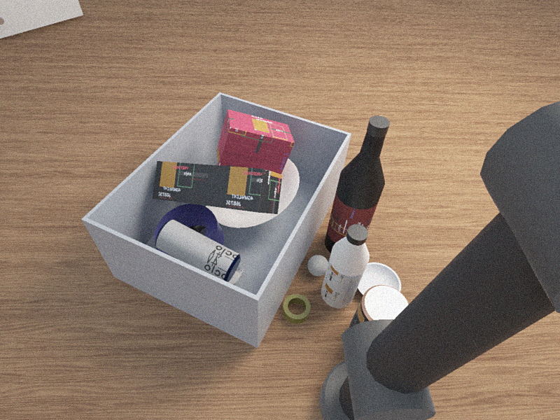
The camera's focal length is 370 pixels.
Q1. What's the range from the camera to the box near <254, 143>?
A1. roughly 26.7 in

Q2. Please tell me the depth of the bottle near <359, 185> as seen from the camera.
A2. roughly 23.2 in

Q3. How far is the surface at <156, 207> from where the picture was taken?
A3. roughly 28.3 in

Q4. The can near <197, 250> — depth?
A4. roughly 22.7 in

